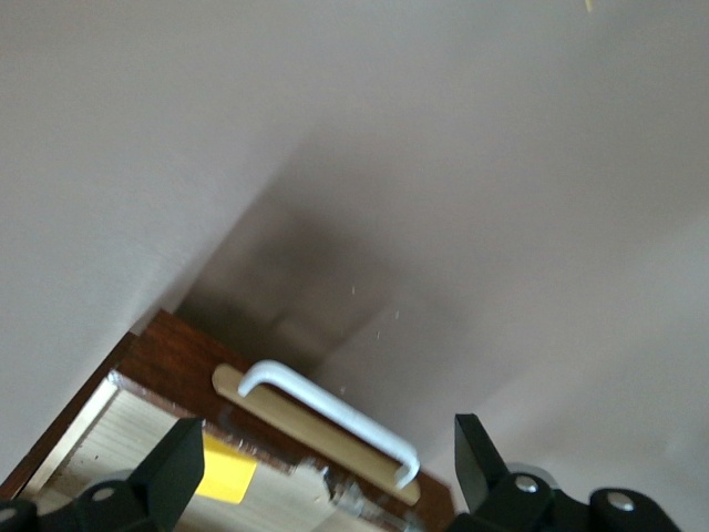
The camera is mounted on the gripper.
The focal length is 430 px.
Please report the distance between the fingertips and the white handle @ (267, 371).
about 15.2 cm
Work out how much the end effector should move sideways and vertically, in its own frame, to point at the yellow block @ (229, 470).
8.3 cm to the left and 10.9 cm down
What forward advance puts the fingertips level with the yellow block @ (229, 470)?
about 14.4 cm
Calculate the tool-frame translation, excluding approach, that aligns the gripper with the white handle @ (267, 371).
5.2 cm to the left and 3.1 cm down
